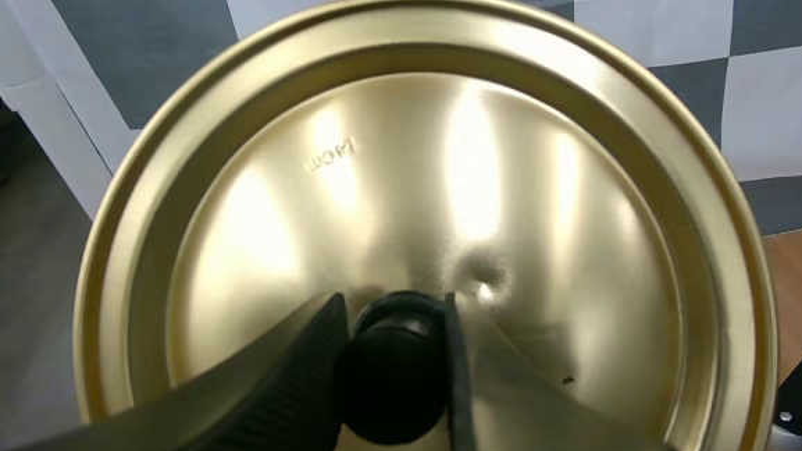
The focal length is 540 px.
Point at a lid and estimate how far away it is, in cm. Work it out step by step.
Position in the image: (434, 144)
Opposite edges: (113, 182), (768, 276)
Span in pixels = sqrt((768 - 113)^2 + (276 - 182)^2) = 662 px
Actual span ≈ 17.3 cm
Distance from the camera = focal length * actual span / span in pixels = 540 * 17.3 / 662 = 14.1 cm
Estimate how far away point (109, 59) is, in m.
0.51
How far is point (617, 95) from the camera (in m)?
0.14
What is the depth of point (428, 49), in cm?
14.7
